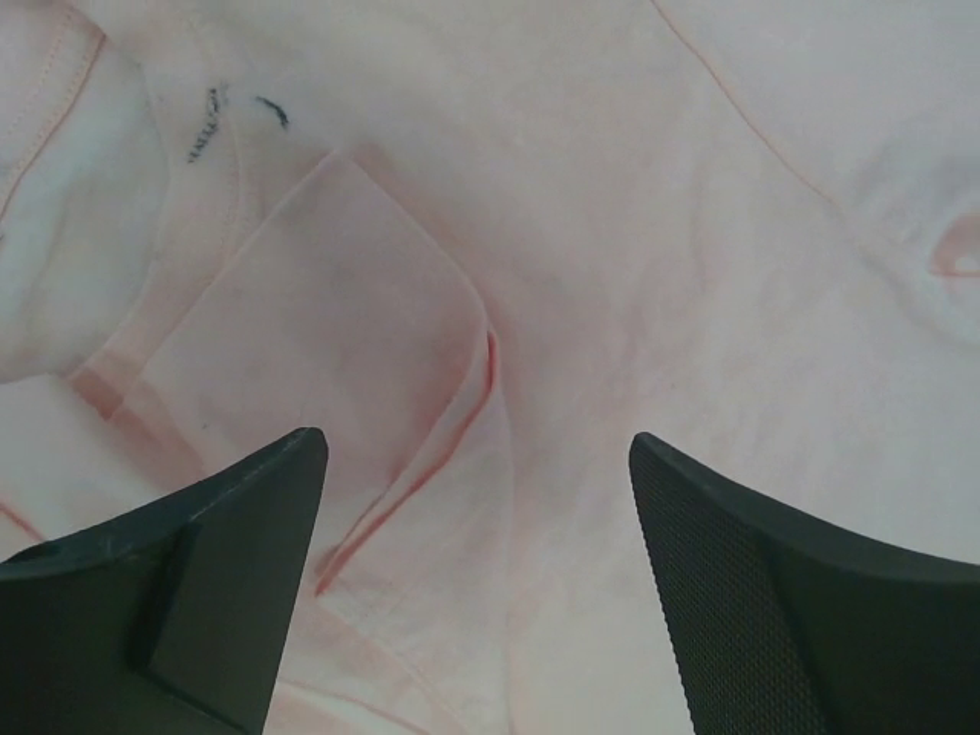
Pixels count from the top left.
From fingertips to the cloth at (487, 241), what's the distance? (in centimetres)
=> 7.2 centimetres
